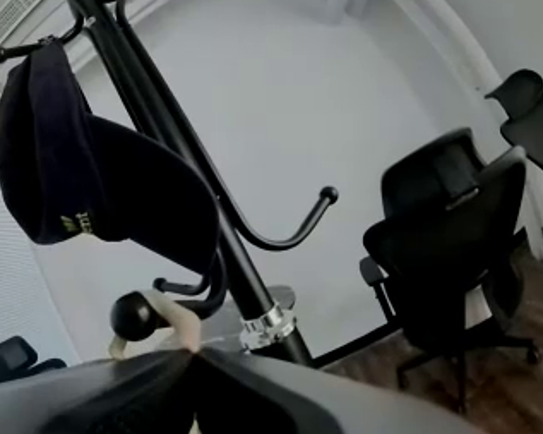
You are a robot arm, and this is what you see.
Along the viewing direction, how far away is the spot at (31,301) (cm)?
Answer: approximately 120 centimetres
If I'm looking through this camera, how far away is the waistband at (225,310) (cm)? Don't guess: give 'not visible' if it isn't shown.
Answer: not visible
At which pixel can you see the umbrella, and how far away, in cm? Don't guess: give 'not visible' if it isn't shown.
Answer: not visible
